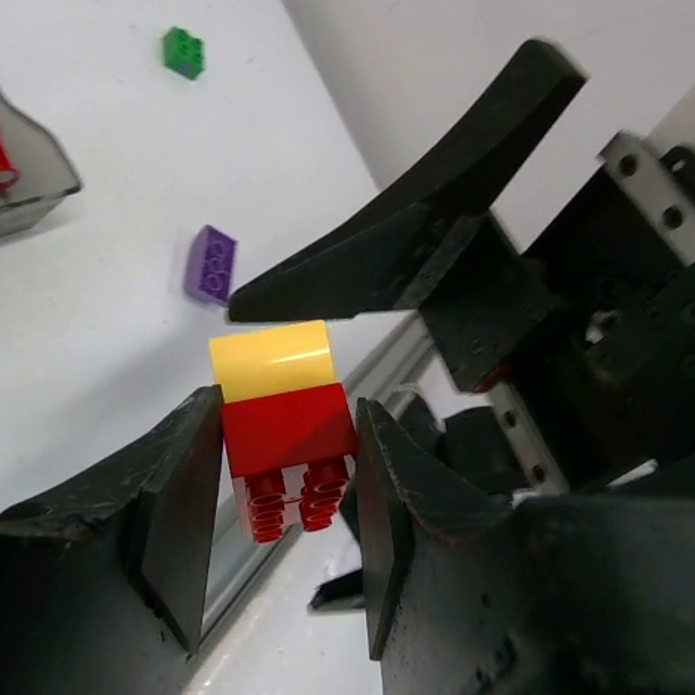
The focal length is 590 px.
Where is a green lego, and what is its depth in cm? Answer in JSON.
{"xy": [182, 48], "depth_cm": 50.9}
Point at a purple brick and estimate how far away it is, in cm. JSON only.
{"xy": [215, 249], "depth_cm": 47.4}
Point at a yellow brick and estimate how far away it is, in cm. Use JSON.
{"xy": [284, 359], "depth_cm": 15.4}
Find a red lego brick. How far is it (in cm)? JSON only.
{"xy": [290, 441], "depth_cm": 14.1}
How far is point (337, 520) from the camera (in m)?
0.512
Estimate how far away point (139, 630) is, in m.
0.079
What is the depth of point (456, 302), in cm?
20.7
